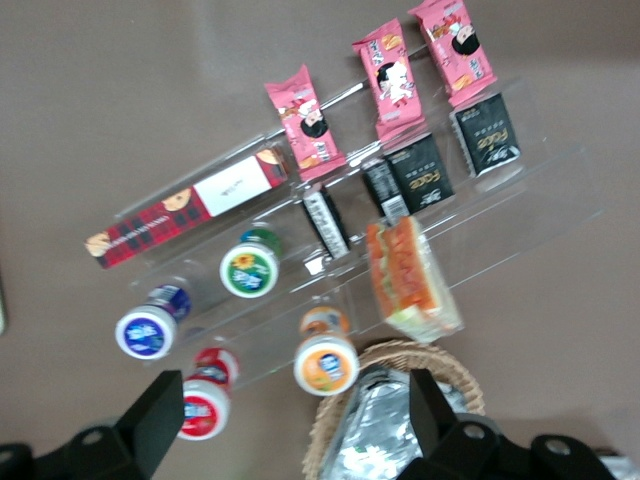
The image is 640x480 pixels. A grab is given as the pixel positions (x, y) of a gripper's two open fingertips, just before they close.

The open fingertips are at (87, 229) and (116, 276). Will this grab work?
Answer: No

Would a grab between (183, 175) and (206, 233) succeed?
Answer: Yes

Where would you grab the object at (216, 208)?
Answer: [[179, 181], [207, 229]]

